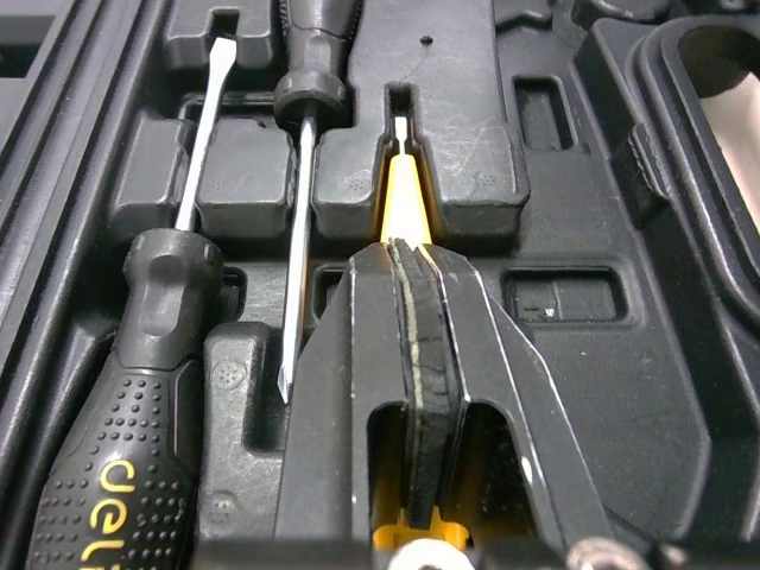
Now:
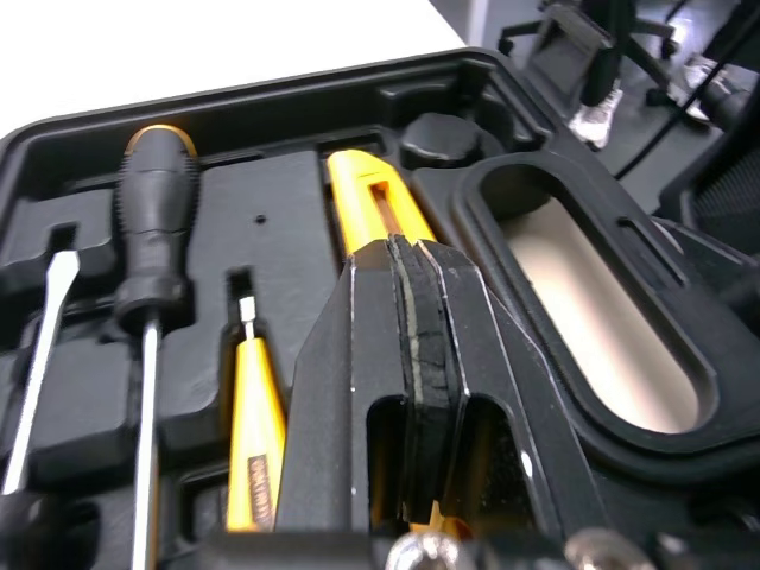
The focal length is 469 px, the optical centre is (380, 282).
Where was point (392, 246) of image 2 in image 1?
on the gripper
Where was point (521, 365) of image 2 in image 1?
on the gripper
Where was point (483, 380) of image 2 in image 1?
on the gripper
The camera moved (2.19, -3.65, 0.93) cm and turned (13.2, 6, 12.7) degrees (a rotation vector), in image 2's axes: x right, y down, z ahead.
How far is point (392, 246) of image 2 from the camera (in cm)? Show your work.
Match in image 1: it moves with the camera, so can't triangulate
Estimated depth ≈ 8.5 cm
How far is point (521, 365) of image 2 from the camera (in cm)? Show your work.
Match in image 1: it moves with the camera, so can't triangulate
Estimated depth ≈ 6.2 cm
